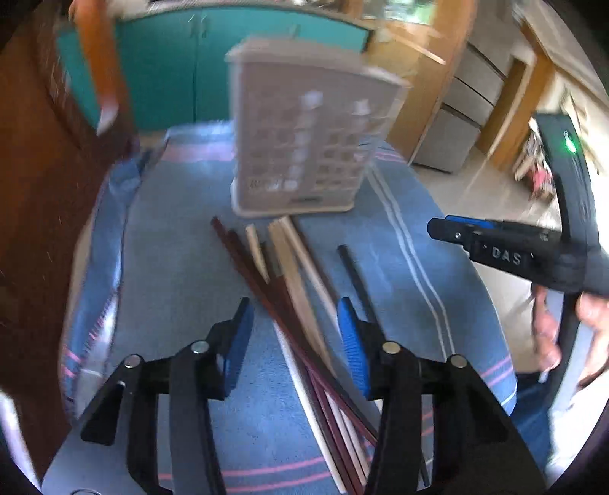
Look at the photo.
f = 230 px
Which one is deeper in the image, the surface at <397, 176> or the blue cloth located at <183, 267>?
The surface at <397, 176>
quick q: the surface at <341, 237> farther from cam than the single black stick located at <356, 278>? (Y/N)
Y
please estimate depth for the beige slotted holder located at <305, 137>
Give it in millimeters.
About 183 millimeters
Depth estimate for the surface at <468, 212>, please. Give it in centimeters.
About 129.4 centimeters
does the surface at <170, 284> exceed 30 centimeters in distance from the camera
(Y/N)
N
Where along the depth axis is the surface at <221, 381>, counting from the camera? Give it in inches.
About 2.4 inches
